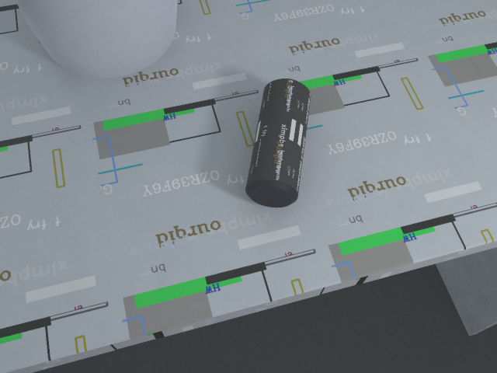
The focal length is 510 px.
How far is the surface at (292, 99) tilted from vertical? approximately 76 degrees
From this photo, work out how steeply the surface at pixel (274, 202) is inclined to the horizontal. approximately 90 degrees
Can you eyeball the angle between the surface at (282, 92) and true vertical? approximately 78 degrees
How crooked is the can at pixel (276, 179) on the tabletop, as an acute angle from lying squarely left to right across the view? approximately 81 degrees
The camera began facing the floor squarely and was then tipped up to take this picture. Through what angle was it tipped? approximately 28 degrees
